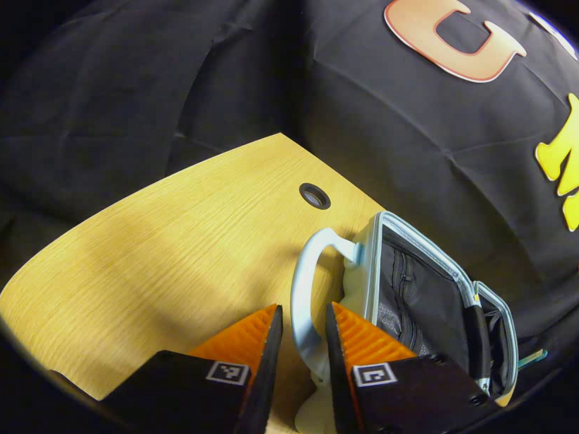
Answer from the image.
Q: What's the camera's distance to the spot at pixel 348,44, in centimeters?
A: 27.6 centimeters
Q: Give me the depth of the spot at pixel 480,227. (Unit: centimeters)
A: 35.3 centimeters
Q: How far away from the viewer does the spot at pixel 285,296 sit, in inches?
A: 6.7 inches
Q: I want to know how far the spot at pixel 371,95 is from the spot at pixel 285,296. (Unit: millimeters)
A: 374 millimeters
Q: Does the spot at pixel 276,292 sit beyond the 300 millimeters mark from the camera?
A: No
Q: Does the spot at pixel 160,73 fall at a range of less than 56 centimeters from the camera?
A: Yes
